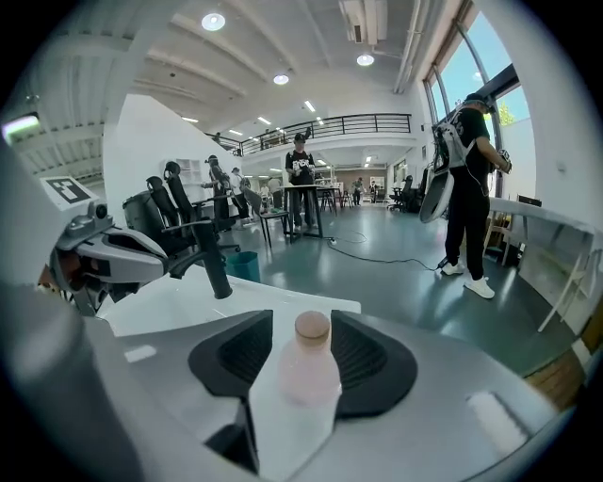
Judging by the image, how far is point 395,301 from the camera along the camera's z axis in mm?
813

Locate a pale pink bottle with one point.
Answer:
[307,372]

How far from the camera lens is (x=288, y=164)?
217.8 cm

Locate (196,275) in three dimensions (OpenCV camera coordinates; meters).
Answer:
(-0.346, 0.113, 0.402)

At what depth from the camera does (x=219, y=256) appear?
284 mm

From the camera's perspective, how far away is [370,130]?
416.0 centimetres

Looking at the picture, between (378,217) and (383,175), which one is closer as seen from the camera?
(378,217)

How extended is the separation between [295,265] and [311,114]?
6.703 metres

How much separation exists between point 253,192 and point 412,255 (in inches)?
77.26

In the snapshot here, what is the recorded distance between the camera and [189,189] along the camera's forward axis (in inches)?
112.80

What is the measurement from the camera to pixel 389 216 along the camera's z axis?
326.0 cm

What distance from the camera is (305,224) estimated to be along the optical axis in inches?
108.53

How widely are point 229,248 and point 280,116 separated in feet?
22.108

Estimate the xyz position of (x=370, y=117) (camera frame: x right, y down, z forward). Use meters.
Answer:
(2.565, -4.600, 3.957)

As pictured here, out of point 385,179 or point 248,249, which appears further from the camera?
point 385,179

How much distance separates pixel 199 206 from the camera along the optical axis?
62.42 inches

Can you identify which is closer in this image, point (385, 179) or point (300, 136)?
point (300, 136)

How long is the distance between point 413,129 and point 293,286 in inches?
250.63
